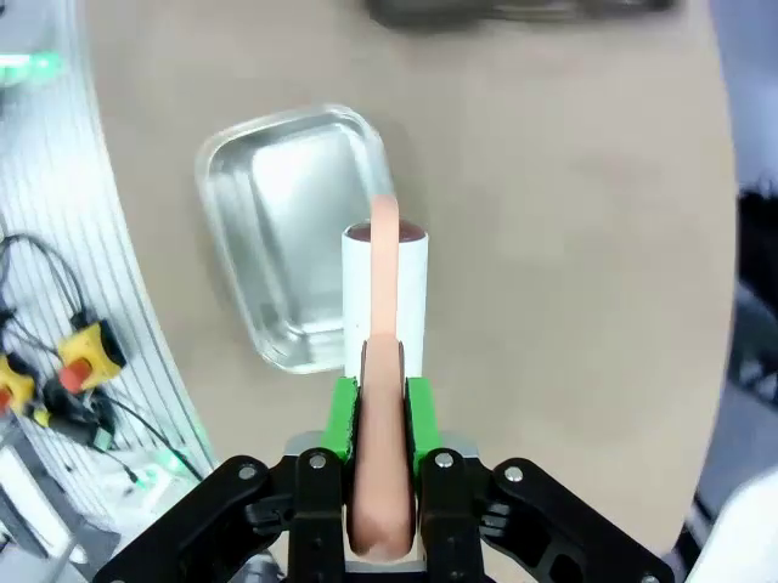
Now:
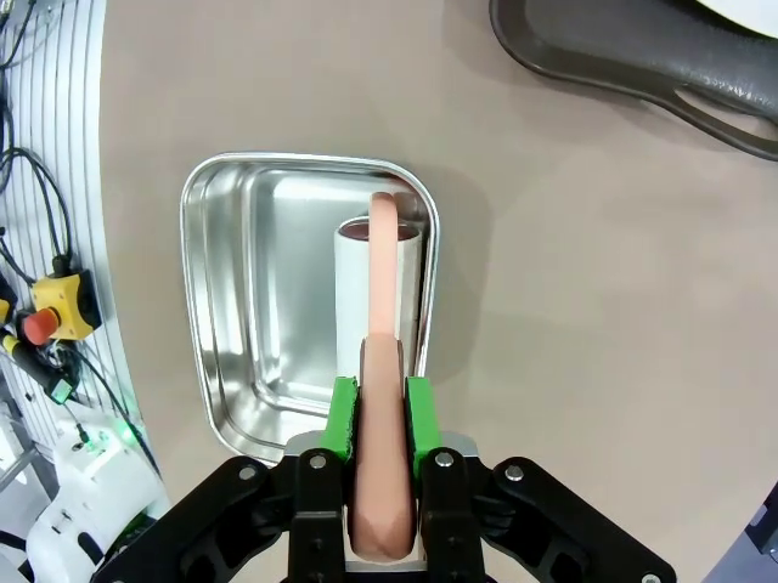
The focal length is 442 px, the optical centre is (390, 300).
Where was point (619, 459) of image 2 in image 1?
[578, 295]
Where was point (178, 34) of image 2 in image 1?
[161, 82]
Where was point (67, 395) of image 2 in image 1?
[108, 444]
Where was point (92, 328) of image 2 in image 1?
[120, 367]
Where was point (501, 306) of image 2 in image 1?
[441, 198]
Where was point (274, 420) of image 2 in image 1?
[304, 343]
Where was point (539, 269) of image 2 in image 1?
[457, 164]
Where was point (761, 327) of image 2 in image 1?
[644, 158]
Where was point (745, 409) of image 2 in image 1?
[664, 227]
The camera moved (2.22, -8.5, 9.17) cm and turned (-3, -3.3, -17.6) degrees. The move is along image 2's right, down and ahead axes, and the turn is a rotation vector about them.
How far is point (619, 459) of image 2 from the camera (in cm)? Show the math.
Match in image 1: (578, 295)
Lens distortion: too large to triangulate
Depth ≈ 28.1 cm
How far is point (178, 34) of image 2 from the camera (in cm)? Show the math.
Match in image 1: (161, 82)
Lens distortion: too large to triangulate
Depth ≈ 21.9 cm
